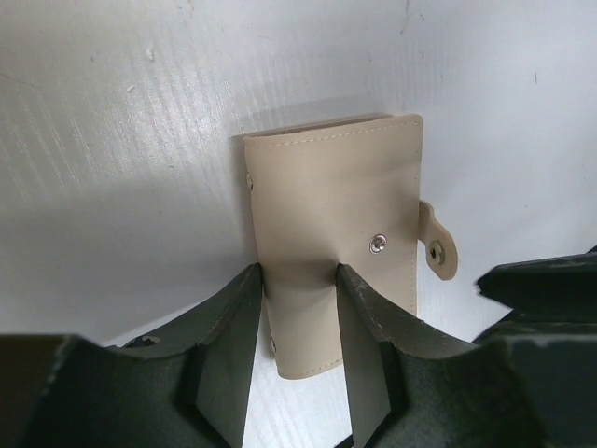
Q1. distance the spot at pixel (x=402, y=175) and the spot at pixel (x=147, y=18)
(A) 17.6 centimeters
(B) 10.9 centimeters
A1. B

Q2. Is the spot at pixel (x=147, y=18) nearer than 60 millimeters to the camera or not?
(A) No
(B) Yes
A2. A

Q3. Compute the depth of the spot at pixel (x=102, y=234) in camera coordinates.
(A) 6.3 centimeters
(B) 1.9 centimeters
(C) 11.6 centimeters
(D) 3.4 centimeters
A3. C

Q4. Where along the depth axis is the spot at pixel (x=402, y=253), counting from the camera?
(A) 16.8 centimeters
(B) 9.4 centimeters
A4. A

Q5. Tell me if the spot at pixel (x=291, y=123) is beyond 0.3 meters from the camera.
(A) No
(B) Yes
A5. A

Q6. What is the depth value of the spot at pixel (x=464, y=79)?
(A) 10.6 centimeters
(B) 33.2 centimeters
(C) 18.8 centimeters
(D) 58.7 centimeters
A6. C

